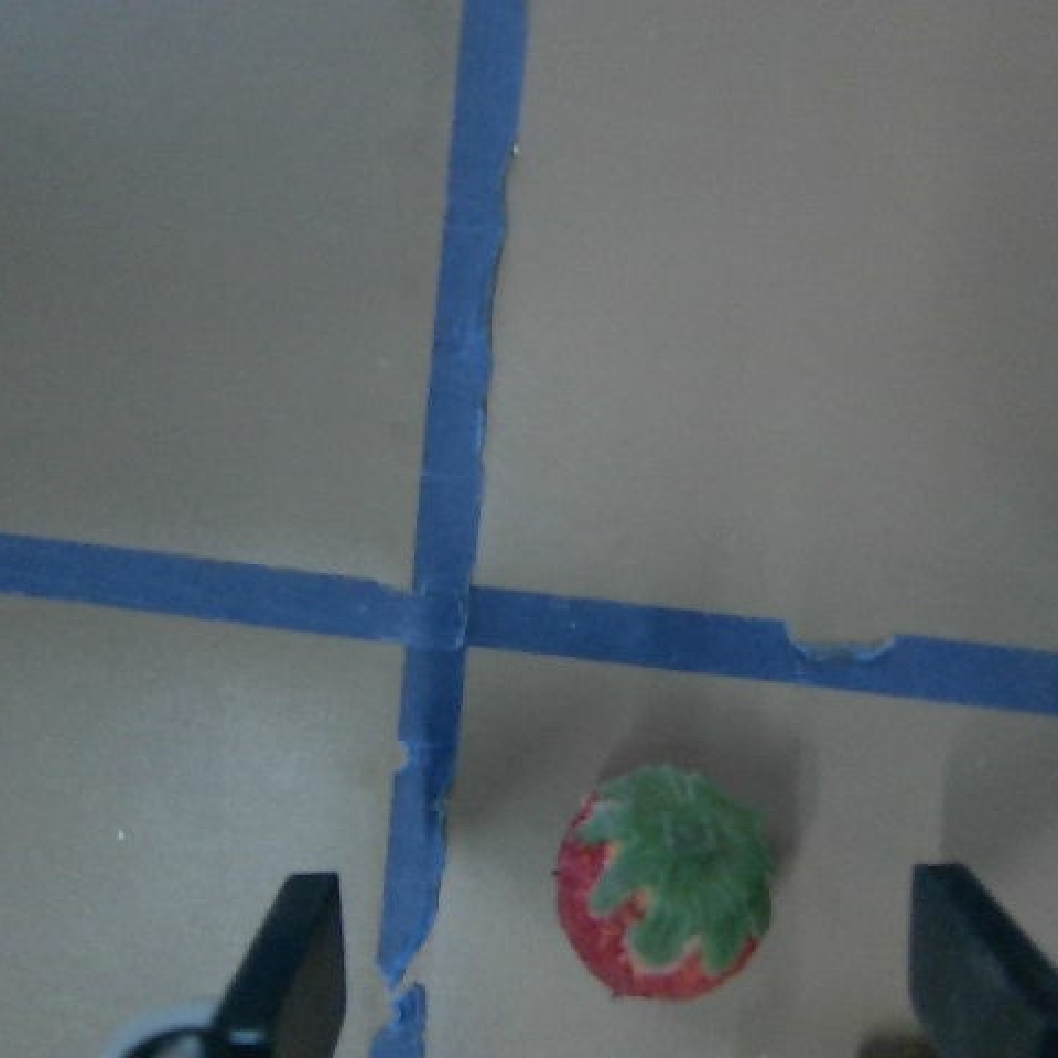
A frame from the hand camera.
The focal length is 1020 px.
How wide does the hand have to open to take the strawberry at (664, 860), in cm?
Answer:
2.9 centimetres.
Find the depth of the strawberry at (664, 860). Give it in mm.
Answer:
140 millimetres.
